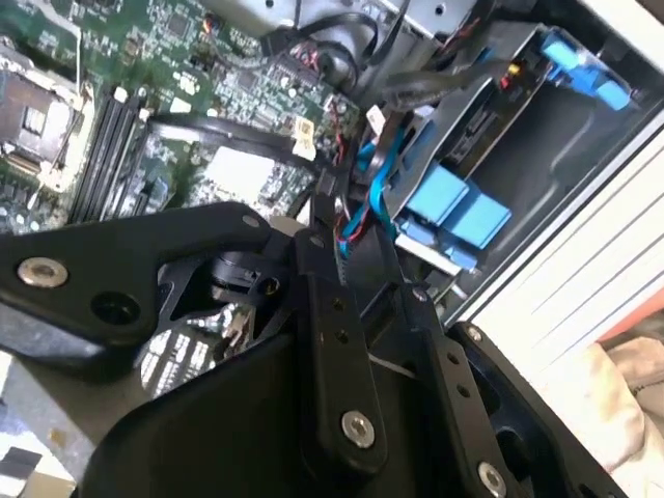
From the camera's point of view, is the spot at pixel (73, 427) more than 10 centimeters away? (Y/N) N
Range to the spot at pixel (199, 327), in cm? about 42.3 centimeters
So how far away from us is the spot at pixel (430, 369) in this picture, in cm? about 8.6 centimeters
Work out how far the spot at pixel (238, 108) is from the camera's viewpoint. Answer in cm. about 31.9 centimeters
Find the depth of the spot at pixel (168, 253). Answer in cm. about 8.2 centimeters
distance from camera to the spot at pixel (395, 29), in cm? about 22.3 centimeters
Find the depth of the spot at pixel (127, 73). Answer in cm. about 30.4 centimeters
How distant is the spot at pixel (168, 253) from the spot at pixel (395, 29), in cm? about 19.7 centimeters
